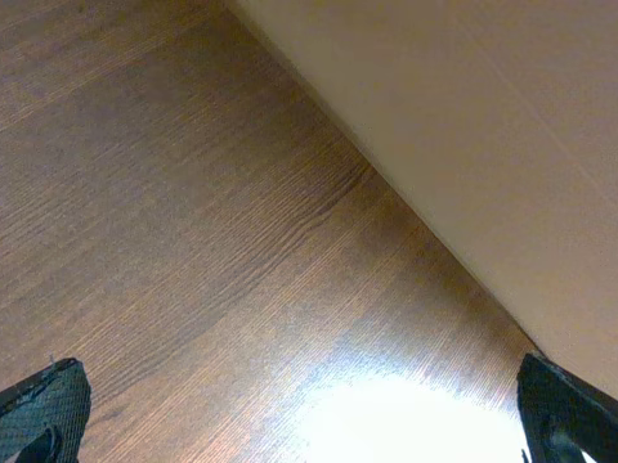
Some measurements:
<question>Which one is more distant from the lens: the spot at (x=62, y=277) or the spot at (x=534, y=255)?
A) the spot at (x=62, y=277) B) the spot at (x=534, y=255)</question>
<answer>B</answer>
<question>Which of the two, the spot at (x=23, y=340) or the spot at (x=216, y=36), is further from the camera?
A) the spot at (x=216, y=36) B) the spot at (x=23, y=340)</question>
<answer>A</answer>
<question>what is distance of the spot at (x=86, y=53) to the camera
A) 745 mm B) 446 mm C) 267 mm</question>
<answer>B</answer>
<question>Estimate the camera's range to the spot at (x=389, y=206).
A) 1059 mm B) 523 mm C) 258 mm</question>
<answer>B</answer>
<question>depth of the spot at (x=370, y=165)
A) 277 mm B) 533 mm</question>
<answer>B</answer>
